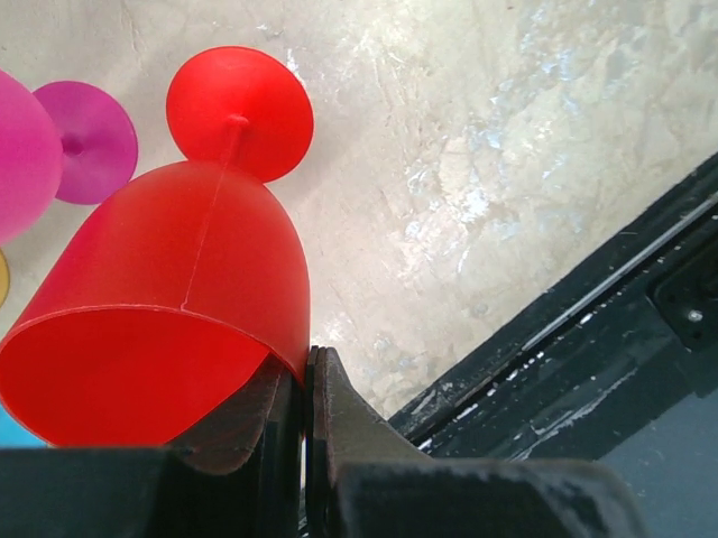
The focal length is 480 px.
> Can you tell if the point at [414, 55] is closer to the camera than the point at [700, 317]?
Yes.
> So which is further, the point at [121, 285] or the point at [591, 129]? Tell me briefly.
It would be the point at [591, 129].
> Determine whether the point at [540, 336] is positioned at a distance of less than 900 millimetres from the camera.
Yes.
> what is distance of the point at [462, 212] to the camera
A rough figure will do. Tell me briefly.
About 338 millimetres.
